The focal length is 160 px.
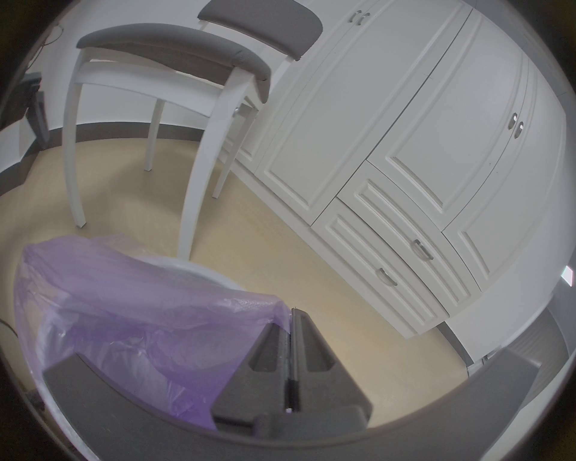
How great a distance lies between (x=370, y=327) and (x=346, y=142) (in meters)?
0.756

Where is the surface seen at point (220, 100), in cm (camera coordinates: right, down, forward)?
(-8.1, -15.5, 14.3)

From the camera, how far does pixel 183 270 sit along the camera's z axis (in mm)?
121

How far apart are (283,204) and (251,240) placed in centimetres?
27.4

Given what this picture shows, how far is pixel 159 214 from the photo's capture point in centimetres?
40.0

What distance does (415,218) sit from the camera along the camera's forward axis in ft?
1.536

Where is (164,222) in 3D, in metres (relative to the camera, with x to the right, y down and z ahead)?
(-0.375, -0.024, 0.394)

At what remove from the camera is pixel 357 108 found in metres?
0.463

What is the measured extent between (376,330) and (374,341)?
0.066 metres

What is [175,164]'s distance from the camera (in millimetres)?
614

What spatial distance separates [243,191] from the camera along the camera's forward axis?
2.529ft

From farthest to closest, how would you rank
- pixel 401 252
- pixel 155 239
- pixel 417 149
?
pixel 401 252 → pixel 417 149 → pixel 155 239

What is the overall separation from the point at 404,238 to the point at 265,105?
85.7 cm

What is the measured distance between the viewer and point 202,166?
0.191m

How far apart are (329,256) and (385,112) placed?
0.638 metres

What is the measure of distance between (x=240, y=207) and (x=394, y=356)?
95.3cm

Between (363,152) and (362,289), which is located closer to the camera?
(363,152)

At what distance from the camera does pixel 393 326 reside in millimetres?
613

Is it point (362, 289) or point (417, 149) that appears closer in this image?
point (417, 149)

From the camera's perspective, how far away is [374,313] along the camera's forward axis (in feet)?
2.046

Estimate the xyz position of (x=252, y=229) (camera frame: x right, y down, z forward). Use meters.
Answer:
(-0.139, -0.006, 0.610)

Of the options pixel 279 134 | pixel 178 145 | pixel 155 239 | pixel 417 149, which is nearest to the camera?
pixel 155 239

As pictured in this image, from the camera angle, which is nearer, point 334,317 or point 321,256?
point 334,317
